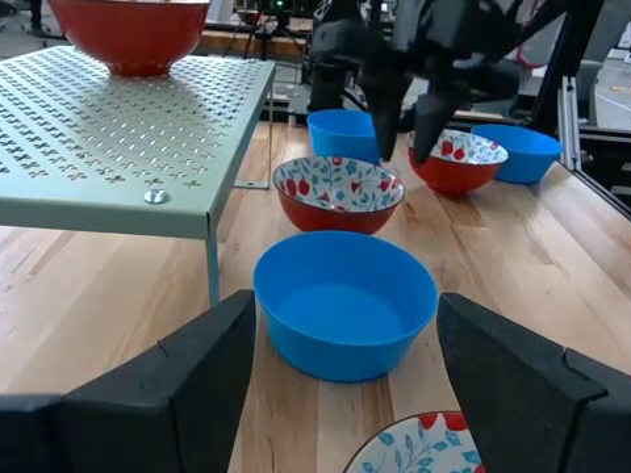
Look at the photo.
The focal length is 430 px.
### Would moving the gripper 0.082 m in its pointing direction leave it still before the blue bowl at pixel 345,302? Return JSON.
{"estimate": true}

